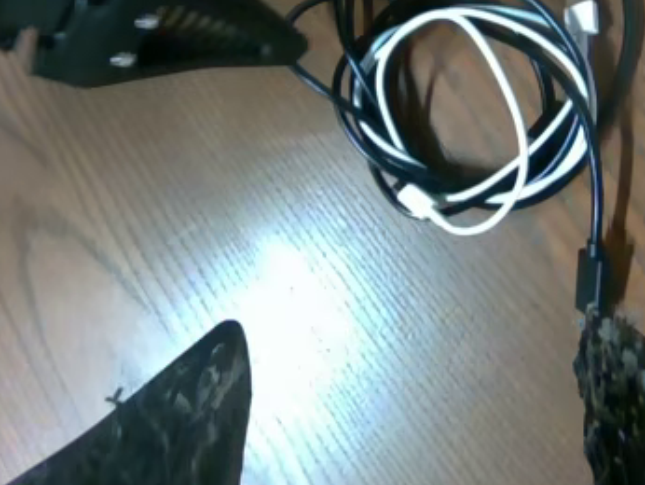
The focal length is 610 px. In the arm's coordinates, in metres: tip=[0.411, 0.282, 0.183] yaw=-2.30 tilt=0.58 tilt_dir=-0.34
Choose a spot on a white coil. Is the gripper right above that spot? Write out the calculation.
White coil: at (465, 230)
Going straight down, the gripper lands at: (499, 277)
Gap right in the picture ≈ -0.014 m
Gap up in the picture ≈ 0.021 m
Picture right, in the arm's axes = (cos(yaw), sin(yaw)) = (cos(-2.30), sin(-2.30)) = (-0.666, -0.746)
Picture up, in the arm's axes = (-sin(yaw), cos(yaw)) = (0.746, -0.666)
Move = gap right · picture right + gap up · picture up = -0.014 · (-0.666, -0.746) + 0.021 · (0.746, -0.666) = (0.025, -0.004) m
Goal = tip + move = (0.411, 0.282) + (0.025, -0.004) = (0.436, 0.278) m
Length of the move = √(0.025² + (-0.004)²) = 0.025 m
Lined up (within 0.02 m)? 0.025 ≥ 0.02, so no
